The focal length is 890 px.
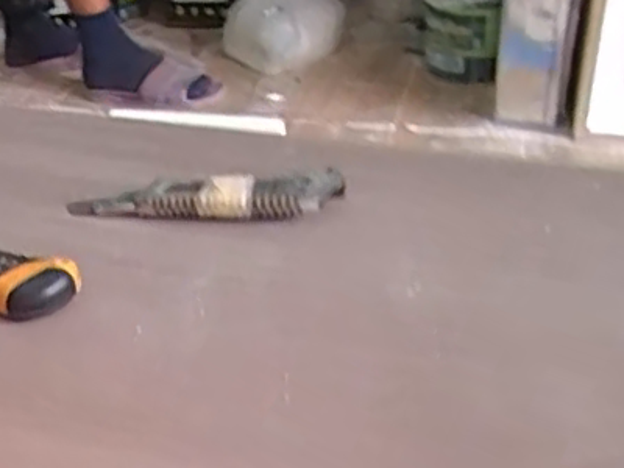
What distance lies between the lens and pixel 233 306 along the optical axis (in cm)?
45.5

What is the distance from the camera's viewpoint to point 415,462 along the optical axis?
35.6cm

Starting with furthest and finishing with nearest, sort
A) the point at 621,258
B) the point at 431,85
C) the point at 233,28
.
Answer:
the point at 233,28 > the point at 431,85 > the point at 621,258

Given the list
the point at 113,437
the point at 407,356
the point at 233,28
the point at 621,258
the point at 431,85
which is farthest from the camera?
the point at 233,28

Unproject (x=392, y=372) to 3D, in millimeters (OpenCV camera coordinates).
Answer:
(36, 63, 405)

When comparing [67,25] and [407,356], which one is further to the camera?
[67,25]

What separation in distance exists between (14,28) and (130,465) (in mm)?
1501

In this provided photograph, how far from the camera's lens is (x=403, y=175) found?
1.916ft

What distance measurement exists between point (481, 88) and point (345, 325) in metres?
1.156

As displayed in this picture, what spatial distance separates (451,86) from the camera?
1.548m

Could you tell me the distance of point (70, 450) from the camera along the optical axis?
368 millimetres

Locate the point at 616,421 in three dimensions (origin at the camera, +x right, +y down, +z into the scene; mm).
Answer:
(124, 77, 369)

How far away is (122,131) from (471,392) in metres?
0.364

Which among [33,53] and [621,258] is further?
[33,53]

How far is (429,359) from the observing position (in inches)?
16.10

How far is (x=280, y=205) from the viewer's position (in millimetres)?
515

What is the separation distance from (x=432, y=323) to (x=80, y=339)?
173 millimetres

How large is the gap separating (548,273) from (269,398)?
0.164m

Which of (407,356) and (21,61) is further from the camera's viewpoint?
(21,61)

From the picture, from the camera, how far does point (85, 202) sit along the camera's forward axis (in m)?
0.544

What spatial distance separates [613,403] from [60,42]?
4.938ft

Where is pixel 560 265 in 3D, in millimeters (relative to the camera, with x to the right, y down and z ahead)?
(128, 16, 465)

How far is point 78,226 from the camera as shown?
1.725ft
